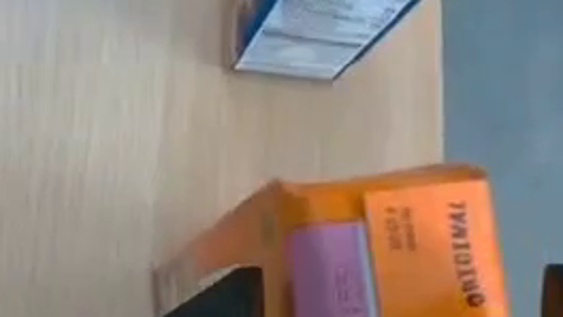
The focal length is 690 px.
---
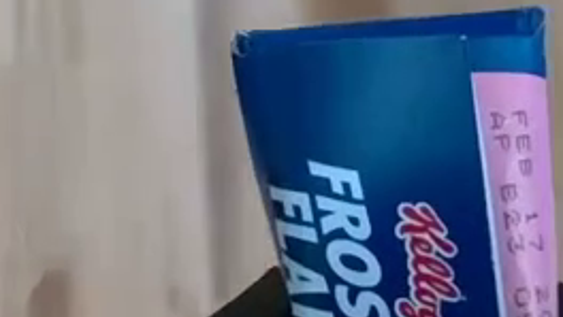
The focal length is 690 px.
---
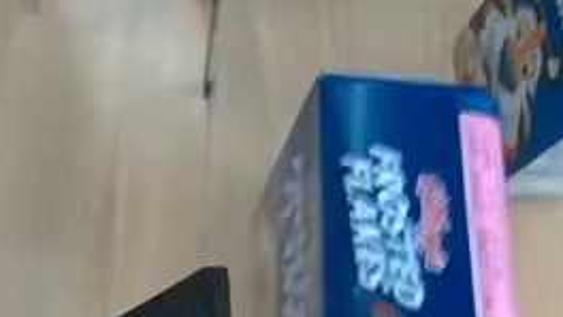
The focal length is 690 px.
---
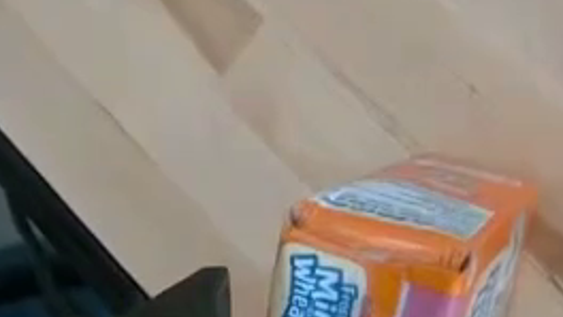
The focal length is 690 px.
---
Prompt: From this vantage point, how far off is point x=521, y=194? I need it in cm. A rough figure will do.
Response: 22 cm.

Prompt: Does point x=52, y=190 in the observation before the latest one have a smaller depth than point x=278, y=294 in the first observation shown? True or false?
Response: False.

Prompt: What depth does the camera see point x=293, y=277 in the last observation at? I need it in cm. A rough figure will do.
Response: 15 cm.

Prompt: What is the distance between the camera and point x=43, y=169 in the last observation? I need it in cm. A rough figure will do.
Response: 35 cm.

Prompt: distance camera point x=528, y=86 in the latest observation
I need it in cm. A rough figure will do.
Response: 24 cm.

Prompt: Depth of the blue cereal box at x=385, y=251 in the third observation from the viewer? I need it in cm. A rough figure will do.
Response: 13 cm.

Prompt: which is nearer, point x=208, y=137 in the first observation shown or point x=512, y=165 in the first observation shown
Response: Point x=208, y=137 in the first observation shown.

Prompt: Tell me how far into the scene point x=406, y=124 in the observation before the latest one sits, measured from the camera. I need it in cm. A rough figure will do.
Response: 14 cm.

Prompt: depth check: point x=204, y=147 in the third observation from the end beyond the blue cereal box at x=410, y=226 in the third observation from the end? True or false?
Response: True.

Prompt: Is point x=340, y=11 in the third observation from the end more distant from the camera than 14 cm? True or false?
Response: True.

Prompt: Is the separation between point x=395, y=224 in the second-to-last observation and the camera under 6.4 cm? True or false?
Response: False.

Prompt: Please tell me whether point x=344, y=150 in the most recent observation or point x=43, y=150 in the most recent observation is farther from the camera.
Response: Point x=43, y=150 in the most recent observation.

